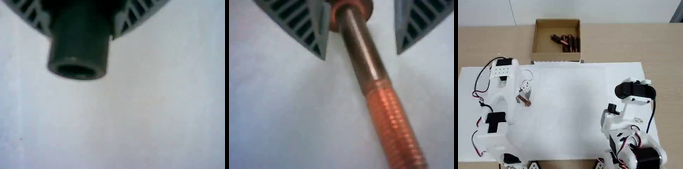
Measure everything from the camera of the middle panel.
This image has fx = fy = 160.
how far away is the surface at x=395, y=84 from the camera in this shot
A rough figure will do. Spell it out. One hundred forty-six millimetres.
What is the depth value of the surface at x=421, y=42? A rough figure will do. Spell it out. One hundred twenty-three millimetres.
Depth estimate for the surface at x=453, y=84, please. A rough figure will do. Spell it out. One hundred forty-one millimetres.
